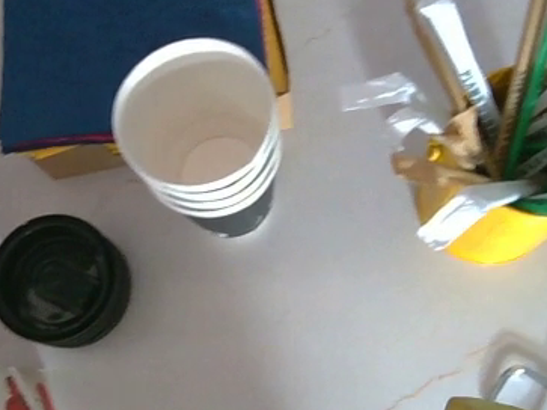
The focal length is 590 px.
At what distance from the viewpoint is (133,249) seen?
17.99 inches

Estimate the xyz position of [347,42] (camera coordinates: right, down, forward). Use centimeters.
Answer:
(5.9, -13.3, 50.1)

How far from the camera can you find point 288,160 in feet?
1.549

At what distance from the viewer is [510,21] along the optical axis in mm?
497

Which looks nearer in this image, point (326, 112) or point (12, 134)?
point (12, 134)

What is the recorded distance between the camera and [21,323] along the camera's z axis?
383 millimetres

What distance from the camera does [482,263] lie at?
17.04 inches

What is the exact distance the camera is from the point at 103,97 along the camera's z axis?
42.2cm

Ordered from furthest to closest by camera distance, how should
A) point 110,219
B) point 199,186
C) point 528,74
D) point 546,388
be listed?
point 110,219 → point 546,388 → point 528,74 → point 199,186

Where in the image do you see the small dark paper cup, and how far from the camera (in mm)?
(59, 281), 404 mm

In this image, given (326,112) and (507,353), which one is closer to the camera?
(507,353)

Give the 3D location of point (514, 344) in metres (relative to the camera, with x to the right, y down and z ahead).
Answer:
(0.160, 0.094, 0.420)

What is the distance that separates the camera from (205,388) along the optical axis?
422 mm

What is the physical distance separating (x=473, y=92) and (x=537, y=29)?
0.043 m

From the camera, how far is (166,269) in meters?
0.451

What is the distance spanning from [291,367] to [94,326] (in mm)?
142

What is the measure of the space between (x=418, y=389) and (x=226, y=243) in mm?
169

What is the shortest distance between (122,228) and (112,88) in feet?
0.366
